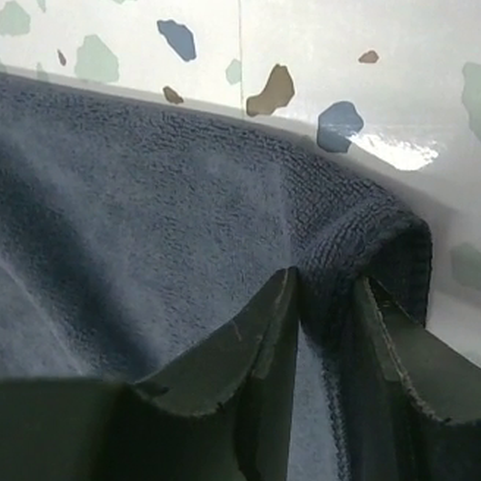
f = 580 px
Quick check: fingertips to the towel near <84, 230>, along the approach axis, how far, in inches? Approx. 1.9 inches.
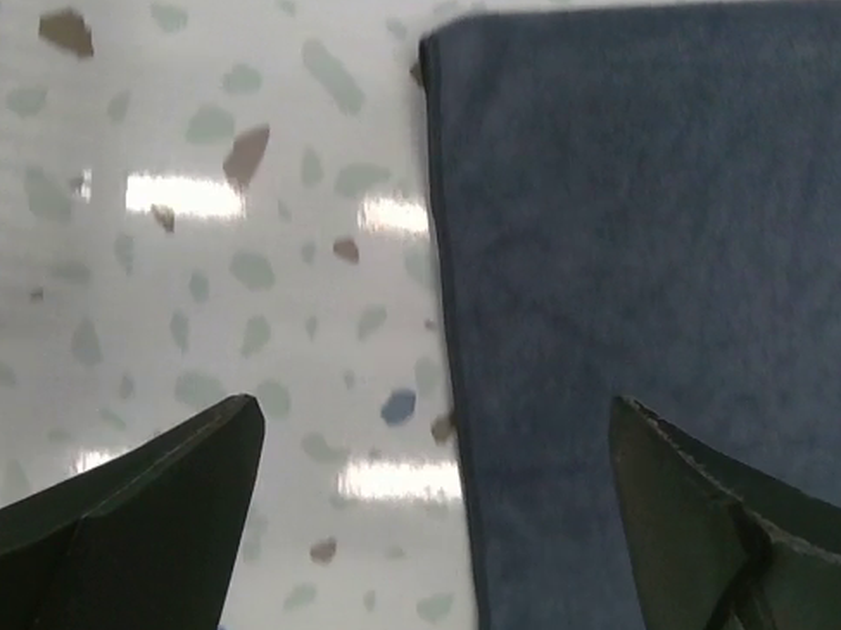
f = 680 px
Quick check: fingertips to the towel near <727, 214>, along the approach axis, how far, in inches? Approx. 5.4 inches.
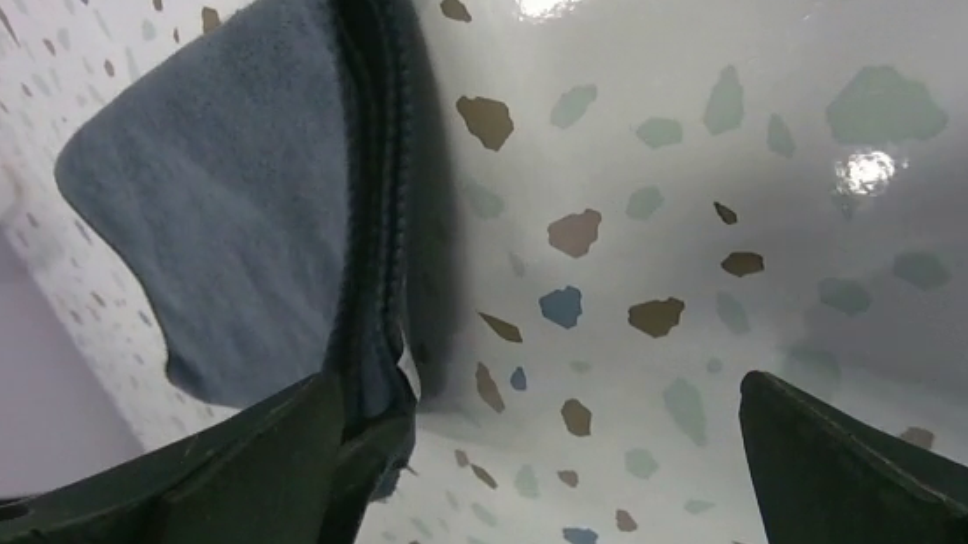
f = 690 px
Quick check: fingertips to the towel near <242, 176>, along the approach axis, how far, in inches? Approx. 4.7 inches.
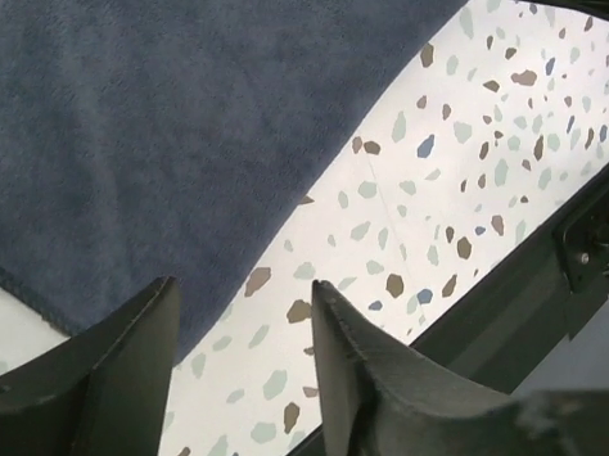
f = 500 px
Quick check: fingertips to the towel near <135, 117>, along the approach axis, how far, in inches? Approx. 4.3 inches.
